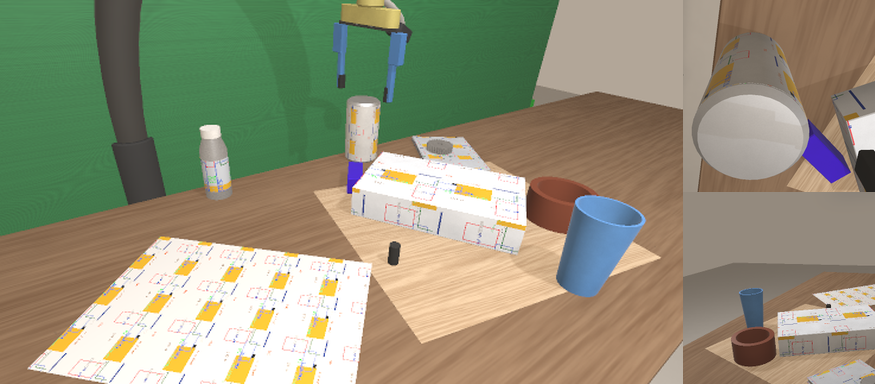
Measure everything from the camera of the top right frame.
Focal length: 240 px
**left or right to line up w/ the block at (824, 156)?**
right

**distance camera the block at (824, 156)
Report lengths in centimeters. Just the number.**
25.1

